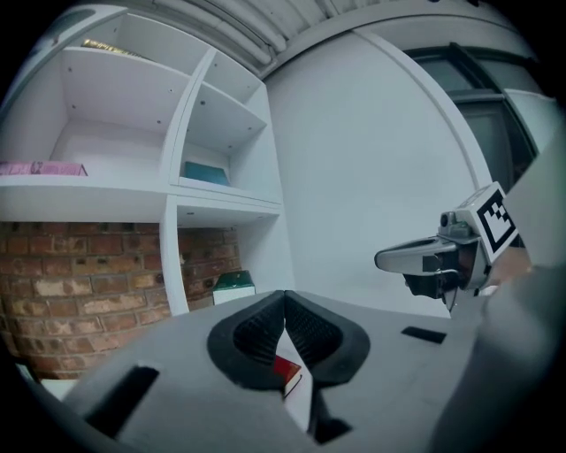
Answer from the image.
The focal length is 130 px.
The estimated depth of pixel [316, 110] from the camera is 0.650 meters.
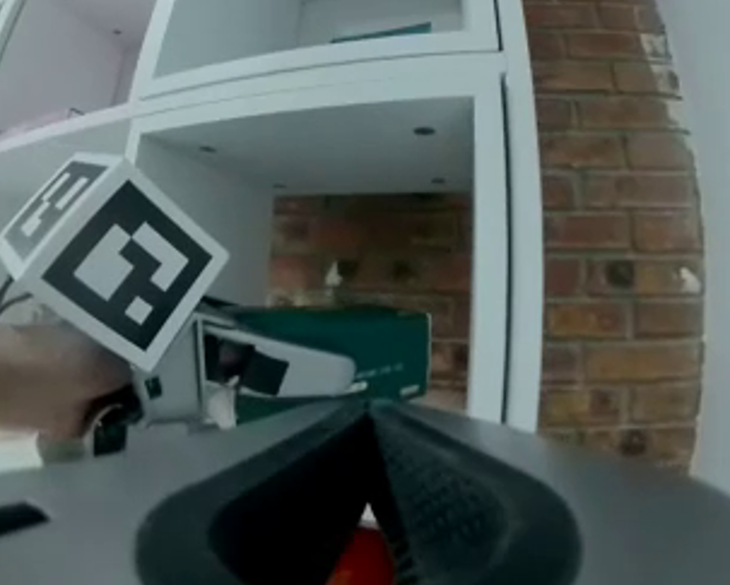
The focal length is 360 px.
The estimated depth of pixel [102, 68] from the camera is 0.533 meters.
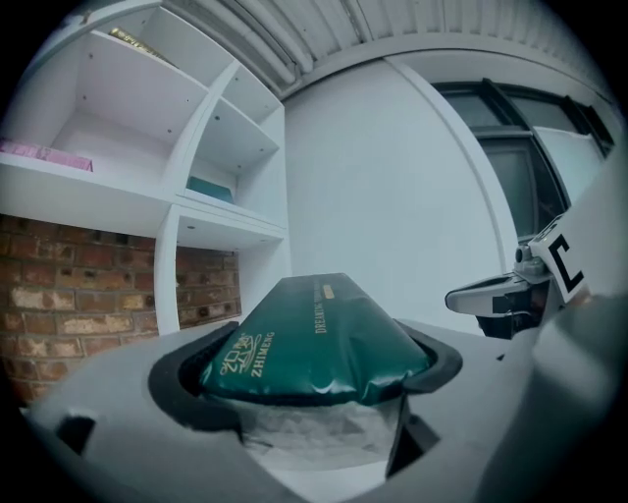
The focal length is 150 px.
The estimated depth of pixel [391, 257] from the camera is 0.578 meters.
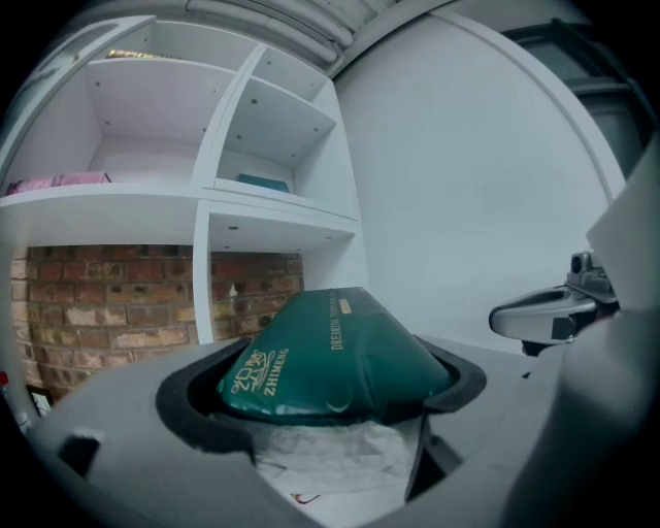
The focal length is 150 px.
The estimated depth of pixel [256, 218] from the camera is 0.191 meters.
